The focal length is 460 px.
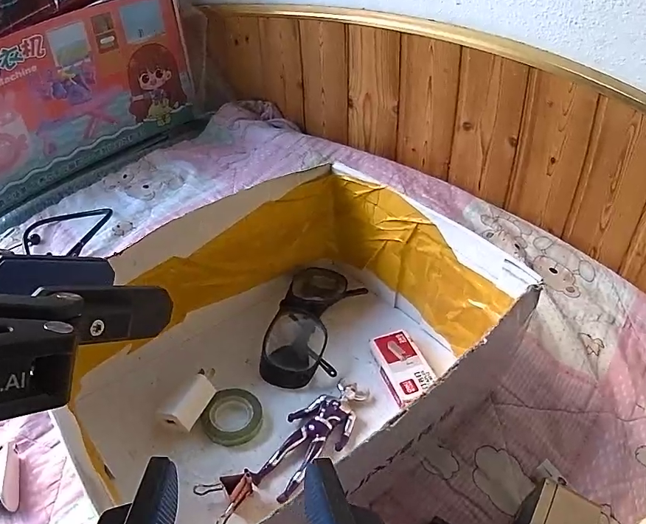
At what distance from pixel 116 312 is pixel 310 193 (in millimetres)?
312

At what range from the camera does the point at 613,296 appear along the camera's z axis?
1.544ft

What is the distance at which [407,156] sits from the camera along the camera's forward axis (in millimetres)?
675

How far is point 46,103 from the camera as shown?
628 millimetres

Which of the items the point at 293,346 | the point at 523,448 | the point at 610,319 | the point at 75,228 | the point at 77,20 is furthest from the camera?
the point at 77,20

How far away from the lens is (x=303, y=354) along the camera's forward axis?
1.256 ft

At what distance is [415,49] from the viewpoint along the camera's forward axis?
57.2cm

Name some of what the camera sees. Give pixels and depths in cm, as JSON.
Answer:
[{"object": "green tape roll", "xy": [235, 418], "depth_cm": 33.1}, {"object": "binder clip", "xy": [237, 491], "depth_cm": 26.3}, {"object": "white adapter", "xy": [186, 408], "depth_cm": 31.2}]

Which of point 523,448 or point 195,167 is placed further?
point 195,167

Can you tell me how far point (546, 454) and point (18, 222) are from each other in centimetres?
73.3

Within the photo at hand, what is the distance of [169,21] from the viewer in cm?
73.4

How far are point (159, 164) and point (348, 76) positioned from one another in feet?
1.079

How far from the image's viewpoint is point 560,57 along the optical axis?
45.0 cm

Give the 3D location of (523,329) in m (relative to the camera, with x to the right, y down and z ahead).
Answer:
(0.149, 0.043, 0.310)

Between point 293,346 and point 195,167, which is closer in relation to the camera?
point 293,346

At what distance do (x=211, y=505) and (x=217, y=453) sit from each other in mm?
43

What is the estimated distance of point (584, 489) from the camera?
28.9cm

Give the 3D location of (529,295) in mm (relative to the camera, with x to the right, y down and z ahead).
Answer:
(140, 16, 285)
